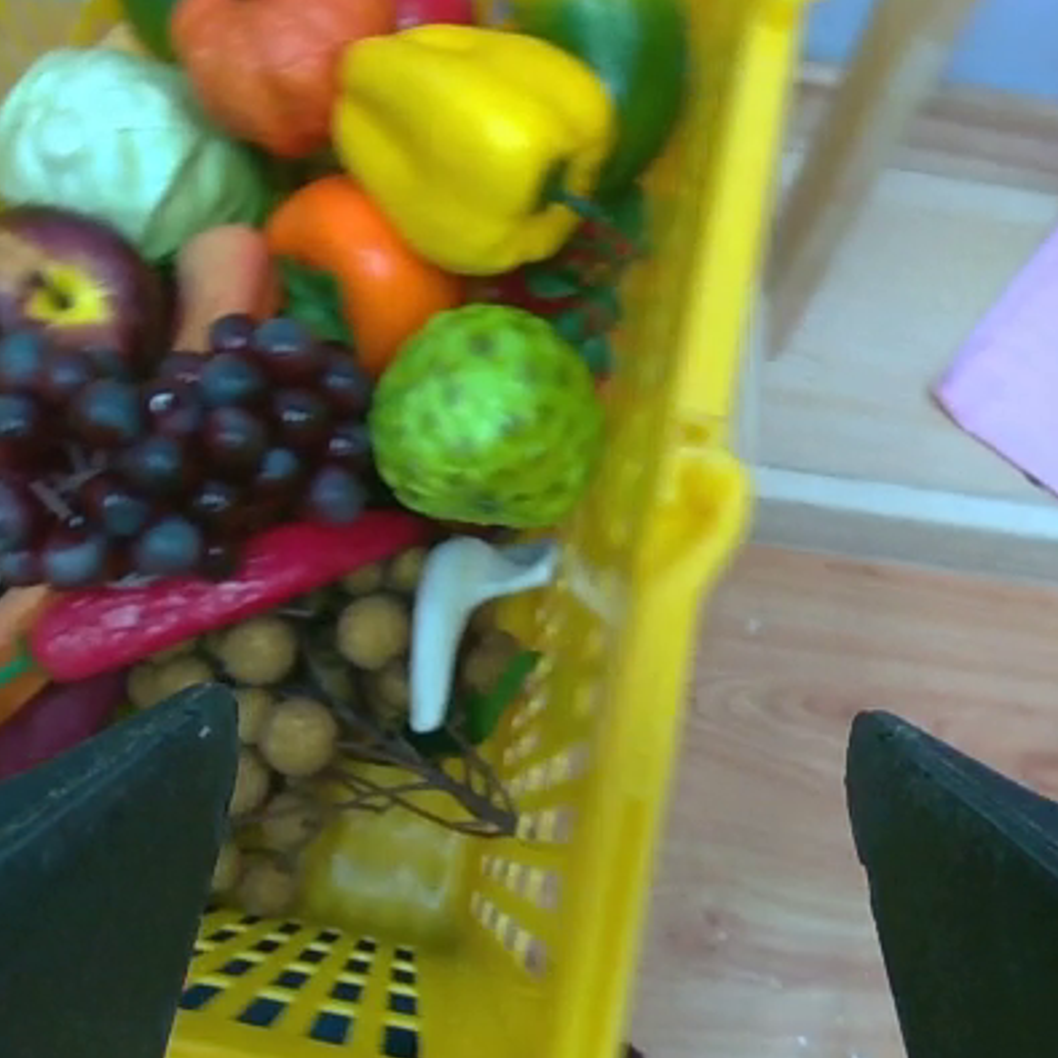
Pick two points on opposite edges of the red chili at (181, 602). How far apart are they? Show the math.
Real size ≈ 14.4 cm
Edge pixels: (33, 650), (429, 523)
Apparent size = √((429 − 33)² + (650 − 523)²) = 416 px
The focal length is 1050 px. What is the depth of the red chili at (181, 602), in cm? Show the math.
Distance = focal length × real size / apparent size = 1050 × 14.4 / 416 = 36.3 cm
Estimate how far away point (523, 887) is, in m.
0.282
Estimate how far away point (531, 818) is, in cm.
30.6
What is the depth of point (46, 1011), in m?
0.095
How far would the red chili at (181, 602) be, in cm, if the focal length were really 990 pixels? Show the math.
Distance = focal length × real size / apparent size = 990 × 14.4 / 416 = 34.3 cm
